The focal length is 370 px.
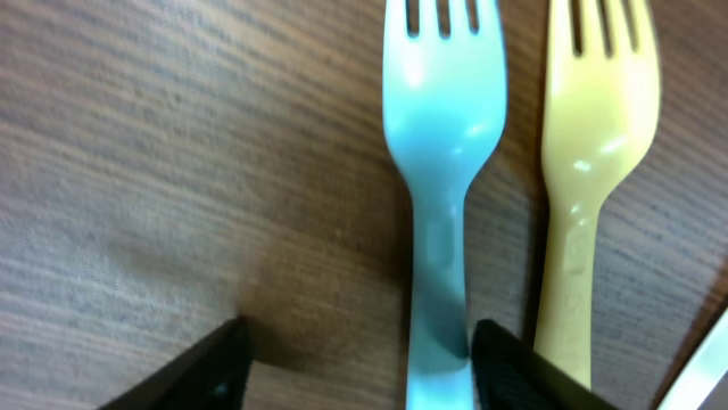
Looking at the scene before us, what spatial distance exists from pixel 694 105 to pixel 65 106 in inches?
5.82

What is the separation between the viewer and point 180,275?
3.62 inches

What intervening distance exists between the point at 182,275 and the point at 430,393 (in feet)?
0.239

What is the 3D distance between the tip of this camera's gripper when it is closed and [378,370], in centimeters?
1.7

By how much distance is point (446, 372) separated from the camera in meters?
0.099

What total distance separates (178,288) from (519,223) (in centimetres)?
8.9

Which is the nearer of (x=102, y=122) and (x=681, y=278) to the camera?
(x=102, y=122)

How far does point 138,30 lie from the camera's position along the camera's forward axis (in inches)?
3.02

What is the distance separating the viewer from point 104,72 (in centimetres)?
7.8

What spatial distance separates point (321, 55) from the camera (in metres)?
0.081

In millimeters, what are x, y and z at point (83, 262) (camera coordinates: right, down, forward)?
(-69, 14, 89)

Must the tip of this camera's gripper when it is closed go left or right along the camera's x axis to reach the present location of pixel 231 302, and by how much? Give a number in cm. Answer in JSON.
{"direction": "left", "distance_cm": 3.3}

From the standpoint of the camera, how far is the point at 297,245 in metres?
0.092

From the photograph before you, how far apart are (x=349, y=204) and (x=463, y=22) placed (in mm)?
46

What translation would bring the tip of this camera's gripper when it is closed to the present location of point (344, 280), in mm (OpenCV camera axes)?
(-4, -14, 1)

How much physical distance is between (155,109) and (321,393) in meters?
0.086

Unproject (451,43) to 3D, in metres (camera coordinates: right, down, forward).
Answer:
(0.017, -0.032, 0.073)

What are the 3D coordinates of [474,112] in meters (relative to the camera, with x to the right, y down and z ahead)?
(0.023, -0.019, 0.076)

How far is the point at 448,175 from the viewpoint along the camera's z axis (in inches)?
3.19

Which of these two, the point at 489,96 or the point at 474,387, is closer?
the point at 489,96

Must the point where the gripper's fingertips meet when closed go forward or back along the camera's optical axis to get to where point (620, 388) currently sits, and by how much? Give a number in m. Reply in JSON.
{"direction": "forward", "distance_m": 0.019}

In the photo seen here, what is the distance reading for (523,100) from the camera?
0.285 feet

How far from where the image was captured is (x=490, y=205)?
3.69 inches

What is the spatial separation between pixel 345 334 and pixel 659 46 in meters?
0.105

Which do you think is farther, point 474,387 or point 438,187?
point 474,387
